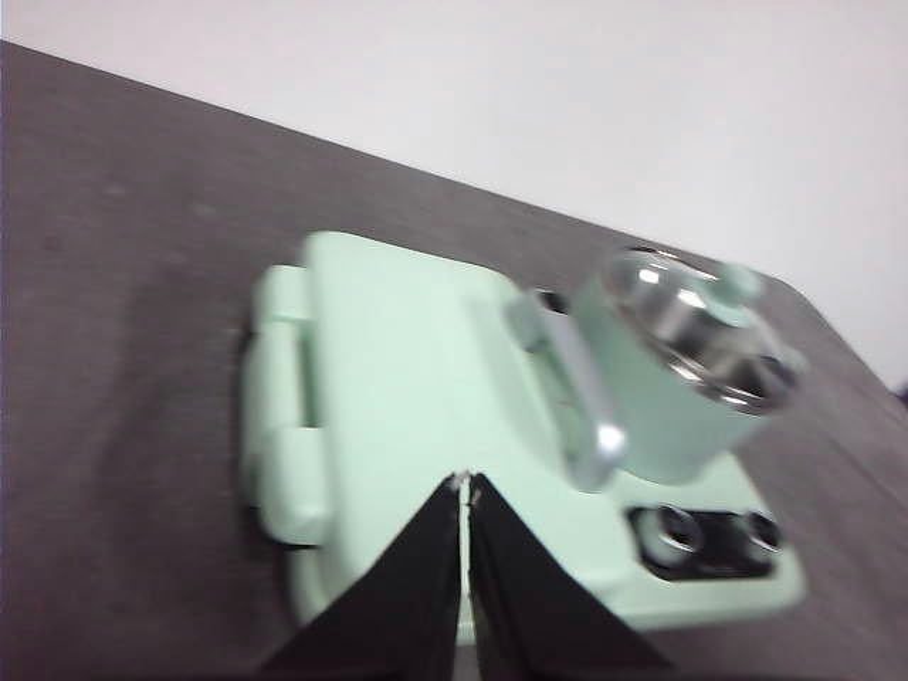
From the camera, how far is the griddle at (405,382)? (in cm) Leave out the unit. 34.7
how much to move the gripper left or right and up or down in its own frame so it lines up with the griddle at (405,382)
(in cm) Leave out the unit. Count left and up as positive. 3.3, -7.2
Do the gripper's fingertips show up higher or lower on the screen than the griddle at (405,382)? lower
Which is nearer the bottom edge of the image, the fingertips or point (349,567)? point (349,567)
